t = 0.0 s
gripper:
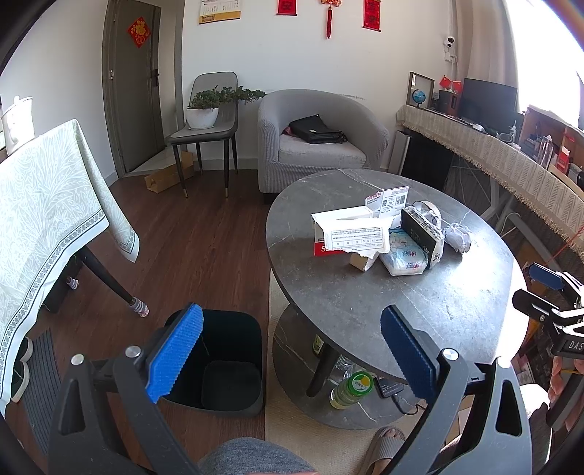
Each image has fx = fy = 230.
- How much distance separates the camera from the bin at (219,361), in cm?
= 61.2
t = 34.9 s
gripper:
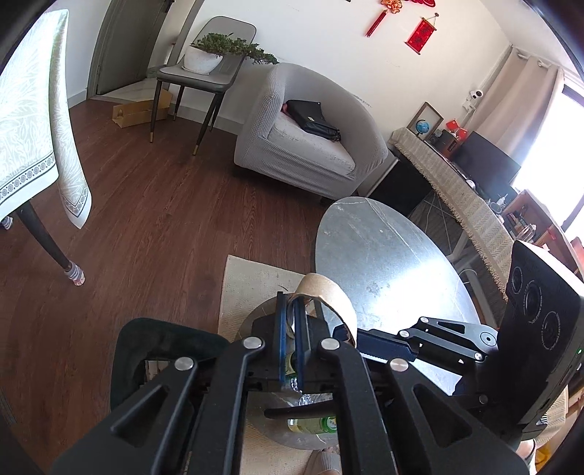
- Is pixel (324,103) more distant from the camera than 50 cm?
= yes
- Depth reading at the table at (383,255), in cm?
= 32.1
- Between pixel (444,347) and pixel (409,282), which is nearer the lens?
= pixel (444,347)
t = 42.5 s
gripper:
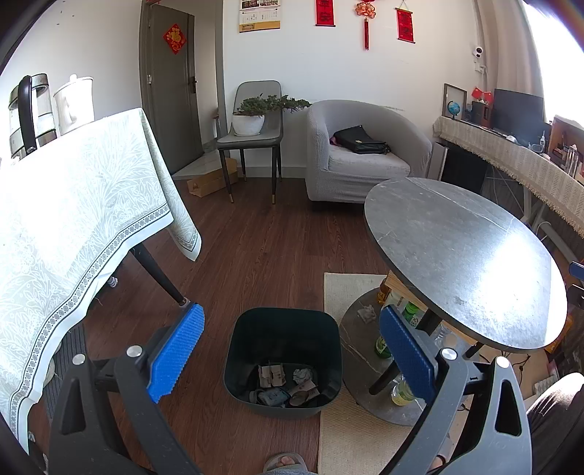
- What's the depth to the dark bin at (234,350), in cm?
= 42.2
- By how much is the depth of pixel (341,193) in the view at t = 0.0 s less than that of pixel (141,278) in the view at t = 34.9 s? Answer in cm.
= 20.7
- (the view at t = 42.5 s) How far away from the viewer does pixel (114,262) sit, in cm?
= 34.8
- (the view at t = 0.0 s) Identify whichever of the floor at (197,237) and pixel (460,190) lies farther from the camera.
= pixel (460,190)
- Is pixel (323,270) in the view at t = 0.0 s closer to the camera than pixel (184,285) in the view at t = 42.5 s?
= yes
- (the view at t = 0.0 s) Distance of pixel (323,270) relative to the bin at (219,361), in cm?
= 56.6
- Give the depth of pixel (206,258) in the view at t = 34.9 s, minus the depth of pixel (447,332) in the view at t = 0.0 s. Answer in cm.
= 59.9
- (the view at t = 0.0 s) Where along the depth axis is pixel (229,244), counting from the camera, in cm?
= 106.6
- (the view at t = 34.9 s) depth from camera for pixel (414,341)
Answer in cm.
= 12.6
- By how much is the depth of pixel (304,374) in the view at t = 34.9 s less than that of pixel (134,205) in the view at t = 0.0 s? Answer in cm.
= 125.4
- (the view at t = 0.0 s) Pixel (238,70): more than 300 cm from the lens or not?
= no
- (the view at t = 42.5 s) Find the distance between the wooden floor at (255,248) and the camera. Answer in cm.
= 110.4
